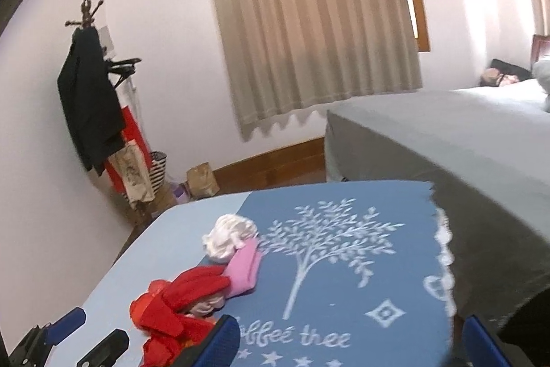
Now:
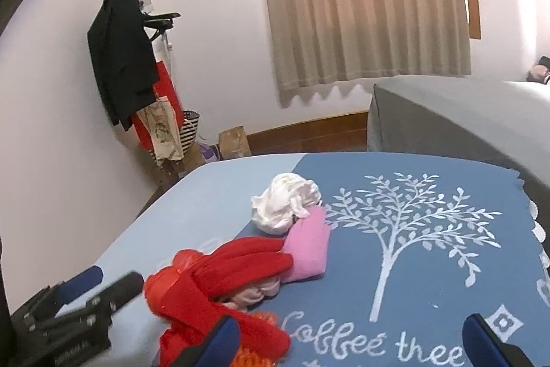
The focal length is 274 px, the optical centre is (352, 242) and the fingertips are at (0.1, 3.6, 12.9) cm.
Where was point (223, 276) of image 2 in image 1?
[182, 296]
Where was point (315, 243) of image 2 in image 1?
[247, 267]
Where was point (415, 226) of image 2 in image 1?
[326, 245]
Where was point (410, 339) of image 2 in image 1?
[311, 330]
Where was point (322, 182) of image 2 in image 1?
[259, 218]
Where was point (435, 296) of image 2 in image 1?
[335, 297]
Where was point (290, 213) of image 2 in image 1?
[231, 245]
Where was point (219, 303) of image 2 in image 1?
[181, 315]
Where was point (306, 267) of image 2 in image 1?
[239, 285]
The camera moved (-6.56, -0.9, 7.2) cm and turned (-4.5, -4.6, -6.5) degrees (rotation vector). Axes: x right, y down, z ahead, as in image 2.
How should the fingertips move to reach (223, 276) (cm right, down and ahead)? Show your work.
In image 1: (182, 296)
Lens distortion: too large to triangulate
Depth ≈ 18.3 cm
Right of the camera ≈ -9.4 cm
Down from the camera ≈ 2.5 cm
From the fingertips = (right, down, depth) - fingertips = (-9.4, 2.5, 18.3) - (0.1, 3.6, 12.9) = (-9.5, -1.1, 5.4) cm
If I closed now, would that point be between the fingertips? no
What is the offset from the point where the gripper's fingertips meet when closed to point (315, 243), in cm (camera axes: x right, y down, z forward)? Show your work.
In image 1: (247, 267)
Lens distortion: too large to triangulate
Depth ≈ 23.2 cm
Right of the camera = (x - centre x) · depth / focal length = (315 - 352) · 23.2 / 274 = -3.1 cm
Down from the camera = (y - centre y) · depth / focal length = (243 - 242) · 23.2 / 274 = 0.1 cm
From the fingertips = (right, down, depth) - fingertips = (-3.1, 0.1, 23.2) - (0.1, 3.6, 12.9) = (-3.2, -3.5, 10.3) cm
If I closed now, would that point be between the fingertips? no
